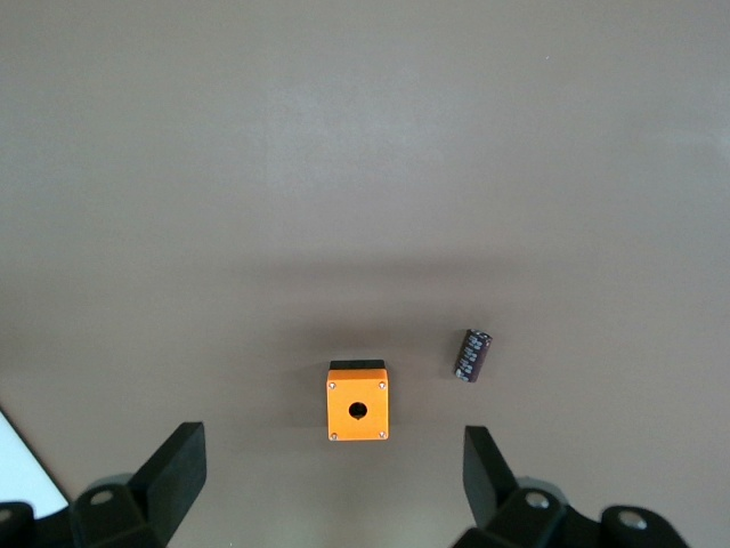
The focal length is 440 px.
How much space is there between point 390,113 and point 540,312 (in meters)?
0.312

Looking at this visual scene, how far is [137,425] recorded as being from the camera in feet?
1.919

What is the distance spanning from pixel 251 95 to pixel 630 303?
0.538 metres

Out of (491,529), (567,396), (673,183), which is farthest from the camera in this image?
(567,396)

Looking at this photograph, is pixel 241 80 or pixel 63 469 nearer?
pixel 241 80

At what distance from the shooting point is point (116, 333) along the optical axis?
56.0 cm

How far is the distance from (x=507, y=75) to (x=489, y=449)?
1.623 ft

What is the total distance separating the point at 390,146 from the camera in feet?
1.721

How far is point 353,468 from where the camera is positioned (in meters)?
0.605

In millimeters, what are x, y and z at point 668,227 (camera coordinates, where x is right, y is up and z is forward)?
(380, 61, 552)

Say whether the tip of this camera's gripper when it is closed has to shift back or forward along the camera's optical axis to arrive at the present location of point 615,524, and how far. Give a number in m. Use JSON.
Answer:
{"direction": "back", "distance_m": 0.068}

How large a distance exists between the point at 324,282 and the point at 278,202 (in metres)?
0.112

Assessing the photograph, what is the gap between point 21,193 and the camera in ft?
1.720

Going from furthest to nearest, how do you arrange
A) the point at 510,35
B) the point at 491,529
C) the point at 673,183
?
the point at 673,183 > the point at 510,35 > the point at 491,529

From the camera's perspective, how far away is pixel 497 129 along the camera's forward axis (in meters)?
0.524

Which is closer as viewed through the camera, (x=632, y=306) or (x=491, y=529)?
(x=491, y=529)

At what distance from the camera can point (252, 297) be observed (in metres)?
0.556

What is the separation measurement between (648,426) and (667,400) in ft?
0.147

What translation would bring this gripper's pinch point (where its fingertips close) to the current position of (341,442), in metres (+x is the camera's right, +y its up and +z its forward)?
(-0.025, -0.166, 0.433)

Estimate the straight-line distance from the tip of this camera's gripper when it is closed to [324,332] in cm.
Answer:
40.6

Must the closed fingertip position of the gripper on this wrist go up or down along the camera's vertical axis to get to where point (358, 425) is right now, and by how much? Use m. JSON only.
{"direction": "down", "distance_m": 0.119}

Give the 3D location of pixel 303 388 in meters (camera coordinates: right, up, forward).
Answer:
(-0.084, -0.149, 0.581)

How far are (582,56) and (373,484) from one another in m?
0.605

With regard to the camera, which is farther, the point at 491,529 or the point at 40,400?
the point at 40,400

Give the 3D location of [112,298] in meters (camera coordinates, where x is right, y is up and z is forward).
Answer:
(-0.321, -0.029, 0.551)

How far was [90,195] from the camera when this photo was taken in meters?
0.527

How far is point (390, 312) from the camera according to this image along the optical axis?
564 millimetres
